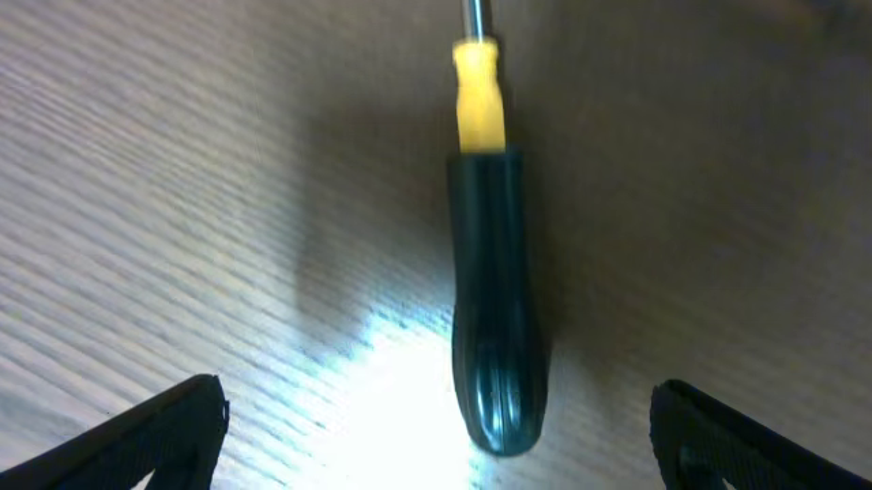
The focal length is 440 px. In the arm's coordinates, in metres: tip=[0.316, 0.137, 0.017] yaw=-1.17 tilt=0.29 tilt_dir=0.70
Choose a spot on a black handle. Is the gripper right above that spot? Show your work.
Black handle: at (497, 327)
Going straight down, the gripper lands at: (444, 349)
Error right in the image ≈ 0.013 m
Error up in the image ≈ 0.013 m
Image right, in the arm's axes = (cos(yaw), sin(yaw)) = (cos(-1.17), sin(-1.17)) = (0.390, -0.921)
Image up, in the arm's axes = (-sin(yaw), cos(yaw)) = (0.921, 0.390)
Move = error right × image right + error up × image up = 0.013 × (0.390, -0.921) + 0.013 × (0.921, 0.390) = (0.017, -0.007) m
Target = tip + move = (0.316, 0.137) + (0.017, -0.007) = (0.333, 0.130) m
Length of the move = √(0.017² + (-0.007)²) = 0.018 m
Lined up (within 0.02 m)? 0.018 < 0.02, so yes
